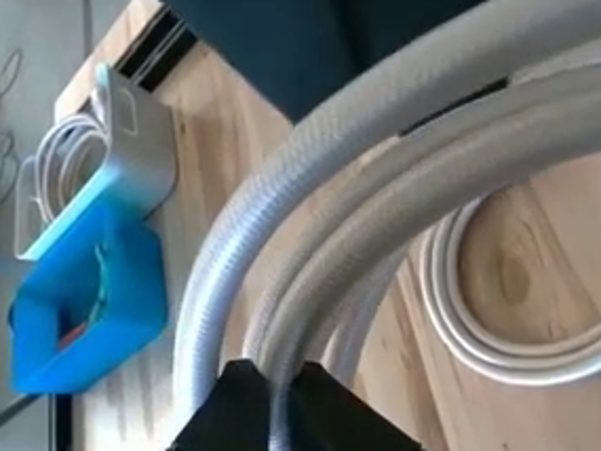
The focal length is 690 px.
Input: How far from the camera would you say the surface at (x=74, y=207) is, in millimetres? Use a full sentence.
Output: The surface at (x=74, y=207) has a depth from the camera of 646 millimetres.
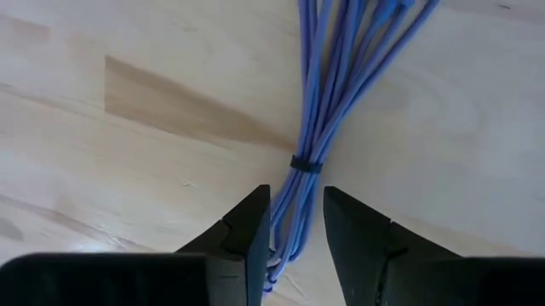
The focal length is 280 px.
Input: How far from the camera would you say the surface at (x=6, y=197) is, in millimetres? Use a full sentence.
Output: The surface at (x=6, y=197) has a depth from the camera of 199 millimetres.
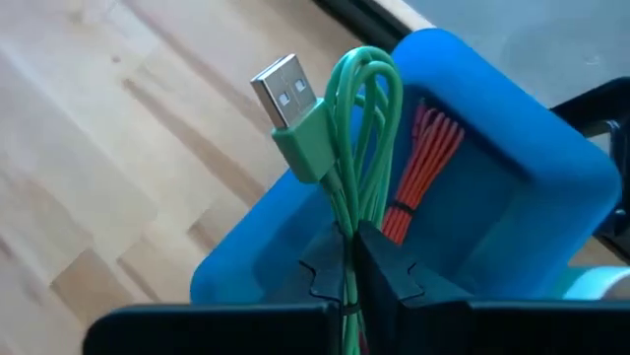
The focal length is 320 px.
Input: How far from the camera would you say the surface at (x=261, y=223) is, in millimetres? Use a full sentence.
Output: The surface at (x=261, y=223) has a depth from the camera of 165 millimetres.
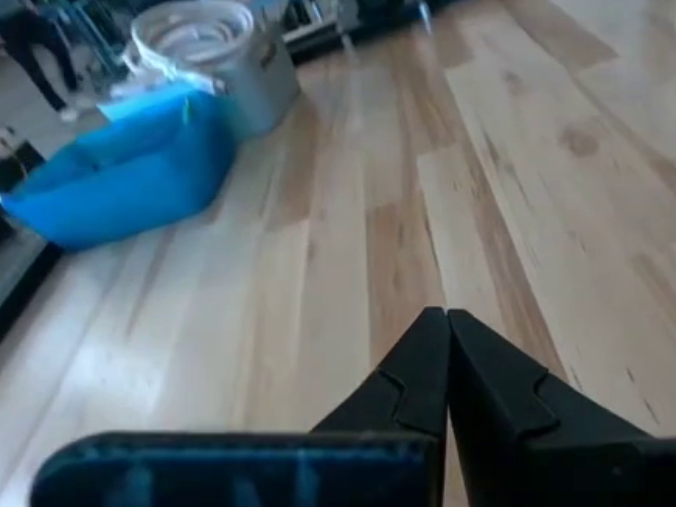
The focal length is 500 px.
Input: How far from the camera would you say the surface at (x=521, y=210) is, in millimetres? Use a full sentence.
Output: The surface at (x=521, y=210) has a depth from the camera of 295 millimetres.
